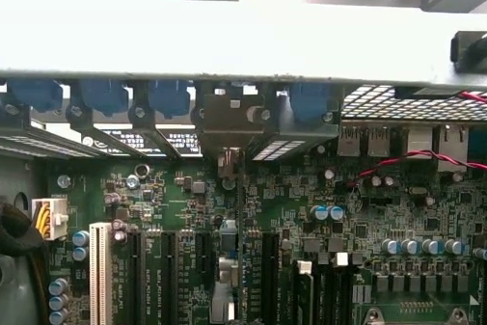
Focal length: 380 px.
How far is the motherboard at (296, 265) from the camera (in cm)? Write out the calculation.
Real size ≈ 27.2 cm
Opposite edges: (51, 255), (483, 273)
Size in the image = √((483 - 51)² + (273 - 255)²) = 432 px
Distance from the camera = focal length × real size / size in the image = 380 × 27.2 / 432 = 23.9 cm
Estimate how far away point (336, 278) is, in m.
0.233
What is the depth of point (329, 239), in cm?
23.5
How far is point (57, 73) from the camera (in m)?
0.083
